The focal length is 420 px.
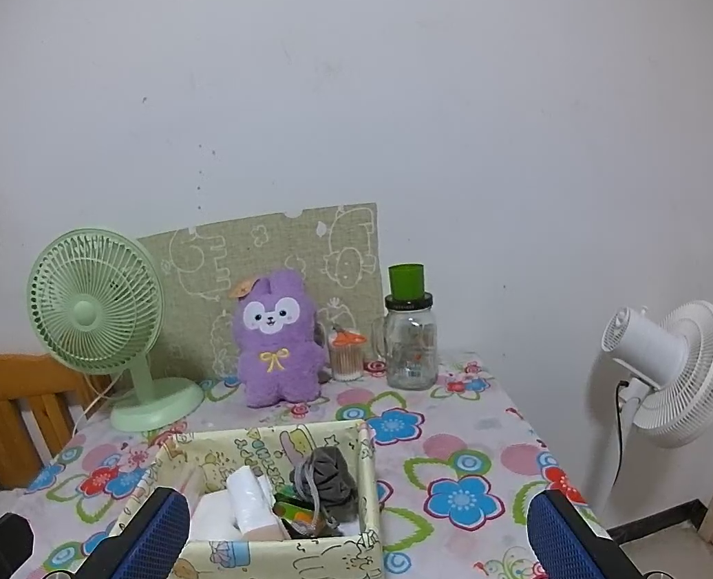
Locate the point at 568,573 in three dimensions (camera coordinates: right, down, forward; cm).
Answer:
(5.0, 6.2, 7.2)

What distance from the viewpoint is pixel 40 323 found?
19.22 inches

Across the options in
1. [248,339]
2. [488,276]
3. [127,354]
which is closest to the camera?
[127,354]

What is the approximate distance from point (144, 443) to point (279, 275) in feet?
1.138

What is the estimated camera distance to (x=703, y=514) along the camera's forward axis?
2.945 feet

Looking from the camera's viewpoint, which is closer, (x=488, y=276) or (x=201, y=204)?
(x=201, y=204)

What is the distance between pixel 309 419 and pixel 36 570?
41.6cm

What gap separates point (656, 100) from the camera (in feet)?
2.258

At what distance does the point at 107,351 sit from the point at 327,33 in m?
0.621

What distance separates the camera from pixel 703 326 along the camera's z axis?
564 mm

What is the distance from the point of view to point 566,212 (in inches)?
28.80

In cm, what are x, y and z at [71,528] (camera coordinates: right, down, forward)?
(-33.3, 25.5, 34.8)

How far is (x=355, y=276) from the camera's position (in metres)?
0.737

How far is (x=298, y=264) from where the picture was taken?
727 mm

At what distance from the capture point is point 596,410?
81.7cm

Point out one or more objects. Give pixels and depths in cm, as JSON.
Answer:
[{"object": "green desk fan", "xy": [100, 322], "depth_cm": 49.6}, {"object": "purple plush toy", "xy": [280, 343], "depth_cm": 62.6}, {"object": "cotton-swab pot", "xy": [347, 357], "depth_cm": 67.5}, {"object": "white floor fan", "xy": [671, 370], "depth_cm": 59.0}]

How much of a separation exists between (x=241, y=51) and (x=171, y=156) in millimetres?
222

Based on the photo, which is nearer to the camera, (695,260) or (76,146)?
(76,146)
